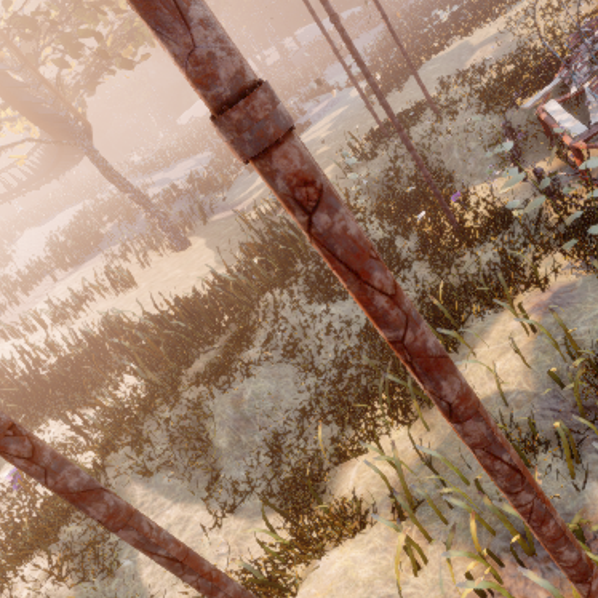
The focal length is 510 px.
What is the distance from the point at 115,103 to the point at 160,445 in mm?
57095

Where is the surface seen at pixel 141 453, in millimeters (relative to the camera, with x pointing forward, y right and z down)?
(11486, -3257, 3274)

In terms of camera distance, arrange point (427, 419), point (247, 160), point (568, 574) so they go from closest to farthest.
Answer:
1. point (247, 160)
2. point (568, 574)
3. point (427, 419)

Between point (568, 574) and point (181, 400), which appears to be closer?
point (568, 574)

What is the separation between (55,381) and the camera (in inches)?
709

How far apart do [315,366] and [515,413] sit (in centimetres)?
519

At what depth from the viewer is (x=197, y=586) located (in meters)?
3.23

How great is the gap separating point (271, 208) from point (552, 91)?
1252 centimetres

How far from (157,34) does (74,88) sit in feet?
97.2

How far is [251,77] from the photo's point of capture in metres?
1.43

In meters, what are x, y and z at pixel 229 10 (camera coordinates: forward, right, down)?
(64.78, -8.20, -35.80)

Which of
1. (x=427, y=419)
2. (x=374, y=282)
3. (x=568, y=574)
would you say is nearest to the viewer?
(x=374, y=282)

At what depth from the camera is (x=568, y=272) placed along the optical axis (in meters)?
9.19

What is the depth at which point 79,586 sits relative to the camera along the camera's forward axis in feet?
31.0

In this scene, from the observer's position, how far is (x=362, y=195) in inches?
683

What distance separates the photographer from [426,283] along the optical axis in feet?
39.8

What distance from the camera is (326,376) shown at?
37.7 ft

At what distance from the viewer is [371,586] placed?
252 inches

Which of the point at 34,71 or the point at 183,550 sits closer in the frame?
the point at 183,550

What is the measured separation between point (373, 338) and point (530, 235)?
4.16 m

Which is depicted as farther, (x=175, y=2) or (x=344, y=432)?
(x=344, y=432)

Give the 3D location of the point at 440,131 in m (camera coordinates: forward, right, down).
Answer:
(16.81, 4.85, -5.68)

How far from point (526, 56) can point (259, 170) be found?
20.0 metres
